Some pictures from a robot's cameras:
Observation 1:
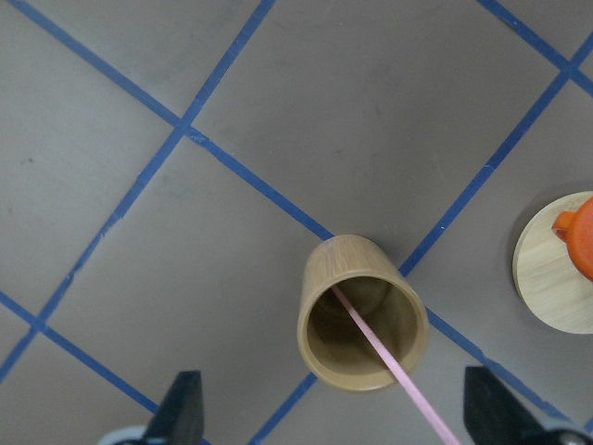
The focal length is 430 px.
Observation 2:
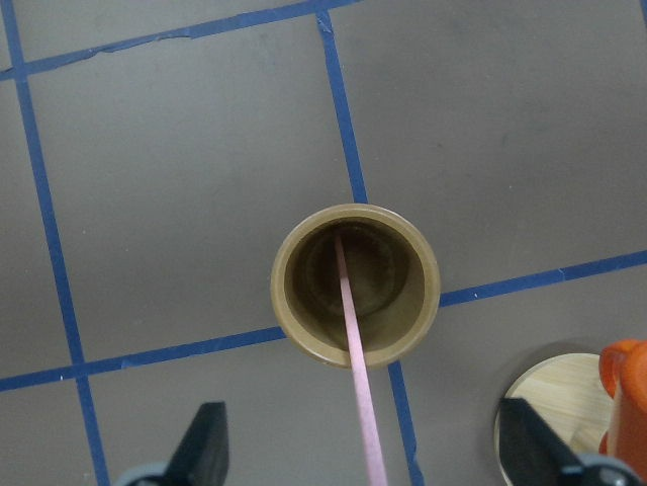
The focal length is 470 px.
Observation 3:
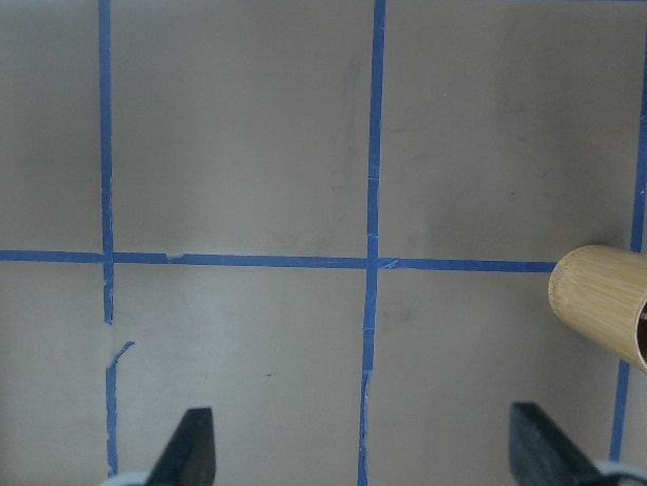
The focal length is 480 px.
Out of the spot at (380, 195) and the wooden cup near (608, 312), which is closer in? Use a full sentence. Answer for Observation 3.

Between the spot at (380, 195) and the wooden cup near (608, 312), the one closer to the camera is the wooden cup near (608, 312).

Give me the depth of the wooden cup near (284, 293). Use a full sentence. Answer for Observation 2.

From the lens, the wooden cup near (284, 293) is about 23.0 cm away.

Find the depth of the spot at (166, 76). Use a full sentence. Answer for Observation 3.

The distance between the lens and the spot at (166, 76) is 42.9 cm.

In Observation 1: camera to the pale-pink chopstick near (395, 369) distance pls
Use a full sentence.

From the look of it, the pale-pink chopstick near (395, 369) is 26.6 cm from the camera.

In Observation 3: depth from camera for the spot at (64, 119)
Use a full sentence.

Measured from the camera, the spot at (64, 119) is 43.7 cm away.

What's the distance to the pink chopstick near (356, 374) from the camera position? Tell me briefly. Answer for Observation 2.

The pink chopstick near (356, 374) sits 21.0 cm from the camera.

